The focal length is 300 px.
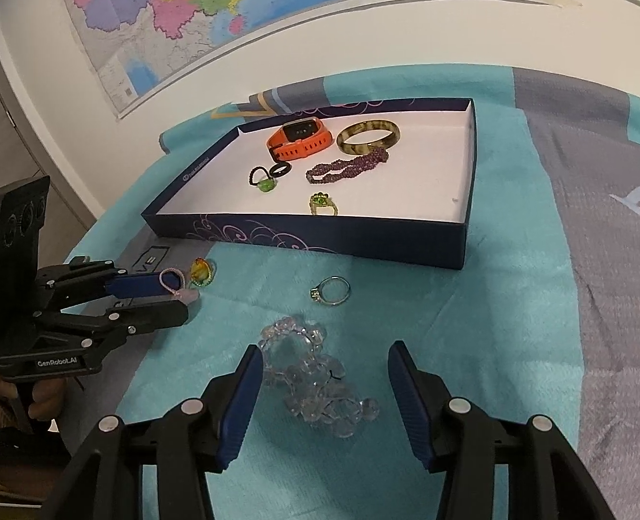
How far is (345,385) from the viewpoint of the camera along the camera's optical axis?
12.2 centimetres

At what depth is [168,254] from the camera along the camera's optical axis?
254mm

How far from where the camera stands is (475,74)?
265 mm

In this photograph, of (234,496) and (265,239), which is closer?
(234,496)

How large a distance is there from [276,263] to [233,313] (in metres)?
0.043

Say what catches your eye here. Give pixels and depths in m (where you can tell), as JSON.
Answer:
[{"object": "box", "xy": [323, 234], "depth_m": 0.169}, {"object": "loose ring", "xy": [332, 290]}, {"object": "crystal bracelet", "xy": [313, 378]}]

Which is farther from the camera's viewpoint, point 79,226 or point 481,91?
point 79,226

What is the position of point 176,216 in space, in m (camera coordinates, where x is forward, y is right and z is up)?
(0.229, -0.123, 0.039)

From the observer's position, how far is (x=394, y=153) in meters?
0.238

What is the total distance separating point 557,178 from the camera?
15.9 cm

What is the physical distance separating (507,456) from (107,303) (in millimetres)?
323

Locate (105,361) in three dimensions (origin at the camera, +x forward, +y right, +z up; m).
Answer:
(0.185, -0.179, -0.080)

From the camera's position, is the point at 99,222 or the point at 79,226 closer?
the point at 99,222

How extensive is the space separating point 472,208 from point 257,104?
1.302 ft

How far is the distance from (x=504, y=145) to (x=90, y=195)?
5.231 ft

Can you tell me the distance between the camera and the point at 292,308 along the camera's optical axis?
0.163 metres

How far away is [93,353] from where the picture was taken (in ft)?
0.379

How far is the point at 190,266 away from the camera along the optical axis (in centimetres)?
22.7
